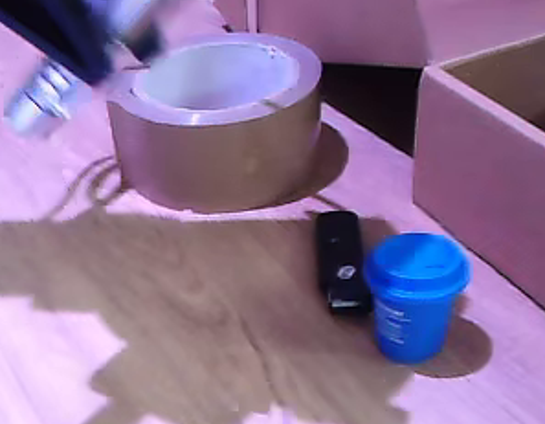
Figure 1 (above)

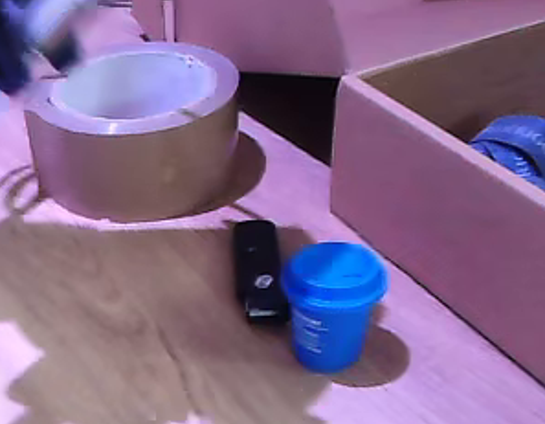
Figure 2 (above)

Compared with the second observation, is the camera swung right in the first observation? No
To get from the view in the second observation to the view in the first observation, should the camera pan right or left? Left
